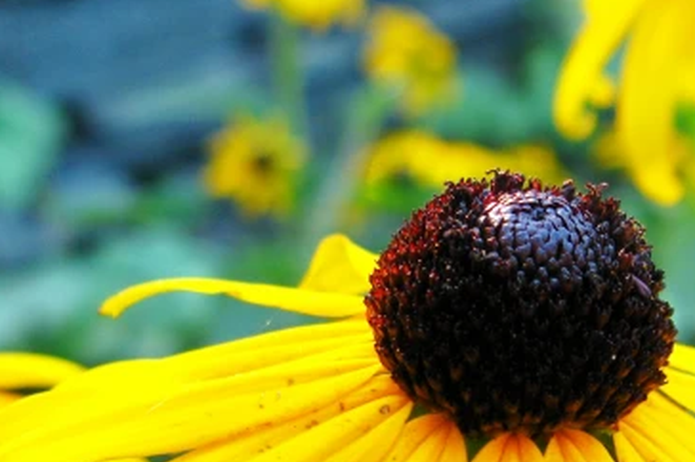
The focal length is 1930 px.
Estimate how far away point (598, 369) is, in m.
0.12
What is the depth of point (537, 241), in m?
0.12
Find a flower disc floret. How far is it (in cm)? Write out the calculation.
Position in the image: (522, 308)
Edge pixels: (373, 285), (674, 335)
Size in the image = √((674 − 373)² + (335 − 285)²) = 305 px
Physical size ≈ 2.0 cm
Distance from the camera = focal length × physical size ÷ size in the image = 1930 × 2.0 ÷ 305 = 12.7 cm
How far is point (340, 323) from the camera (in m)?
0.13
